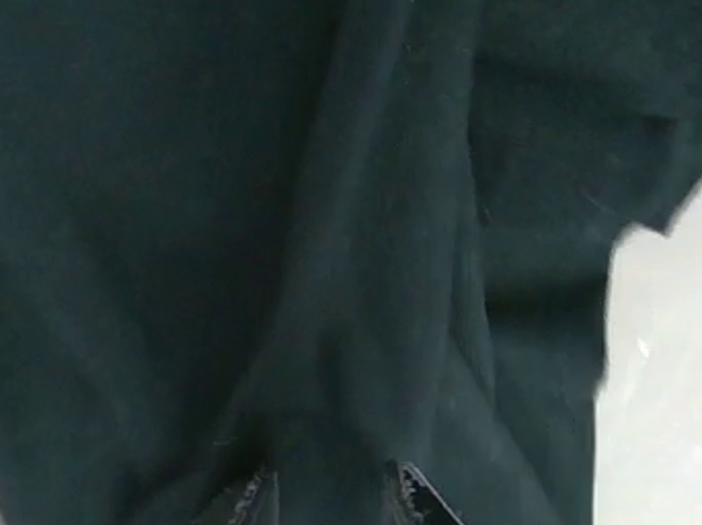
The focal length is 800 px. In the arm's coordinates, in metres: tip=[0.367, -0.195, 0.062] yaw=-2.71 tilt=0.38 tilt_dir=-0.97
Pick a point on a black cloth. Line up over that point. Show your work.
Black cloth: pixel (263, 173)
Spot straight below the gripper: (334, 433)
Offset right in the picture ≈ -0.014 m
Offset up in the picture ≈ 0.051 m
Picture right, in the arm's axes = (cos(yaw), sin(yaw)) = (cos(-2.71), sin(-2.71)) = (-0.908, -0.418)
Picture up, in the arm's axes = (-sin(yaw), cos(yaw)) = (0.418, -0.908)
Move = offset right × picture right + offset up × picture up = -0.014 × (-0.908, -0.418) + 0.051 × (0.418, -0.908) = (0.034, -0.040) m
New position = tip + move = (0.367, -0.195) + (0.034, -0.040) = (0.401, -0.235) m
Distance to move = √(0.034² + (-0.040)²) = 0.052 m
Already lined up (within 0.02 m)? 0.052 ≥ 0.02, so no
